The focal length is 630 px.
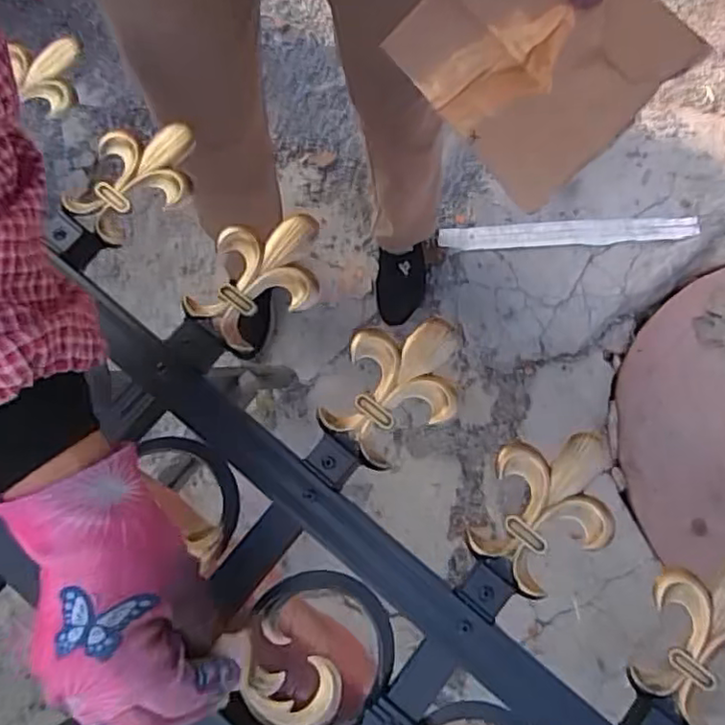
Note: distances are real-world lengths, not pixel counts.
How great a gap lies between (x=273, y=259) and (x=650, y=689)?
1.284 ft

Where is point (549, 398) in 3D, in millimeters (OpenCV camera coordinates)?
(324, 60, 1045)

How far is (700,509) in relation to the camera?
958 millimetres

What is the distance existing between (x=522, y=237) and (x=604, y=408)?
33.6cm

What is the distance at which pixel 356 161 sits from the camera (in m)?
1.167

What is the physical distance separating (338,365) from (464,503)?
0.318 metres

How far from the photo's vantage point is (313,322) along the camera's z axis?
1.128 metres

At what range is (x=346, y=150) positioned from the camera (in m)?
1.175

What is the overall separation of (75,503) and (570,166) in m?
0.336

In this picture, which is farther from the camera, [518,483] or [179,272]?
[179,272]

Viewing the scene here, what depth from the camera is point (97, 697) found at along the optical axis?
0.304m

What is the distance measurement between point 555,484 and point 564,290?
0.717 meters

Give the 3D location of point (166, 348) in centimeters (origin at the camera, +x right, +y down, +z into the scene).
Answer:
(-13.5, -1.1, 46.7)

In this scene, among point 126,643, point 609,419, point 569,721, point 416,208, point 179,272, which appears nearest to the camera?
point 126,643

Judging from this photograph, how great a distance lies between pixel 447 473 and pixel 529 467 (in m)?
0.626

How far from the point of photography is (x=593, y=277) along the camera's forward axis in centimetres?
107.5

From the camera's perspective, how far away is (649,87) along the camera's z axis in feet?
1.157

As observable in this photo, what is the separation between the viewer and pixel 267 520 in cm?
44.9

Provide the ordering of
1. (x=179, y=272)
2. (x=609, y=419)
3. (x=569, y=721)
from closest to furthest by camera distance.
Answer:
(x=569, y=721) < (x=609, y=419) < (x=179, y=272)

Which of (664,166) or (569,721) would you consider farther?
(664,166)

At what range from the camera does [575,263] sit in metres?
1.082

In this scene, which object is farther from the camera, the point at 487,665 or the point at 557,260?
the point at 557,260

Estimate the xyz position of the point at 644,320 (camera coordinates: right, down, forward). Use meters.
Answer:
(0.501, -0.074, 1.051)
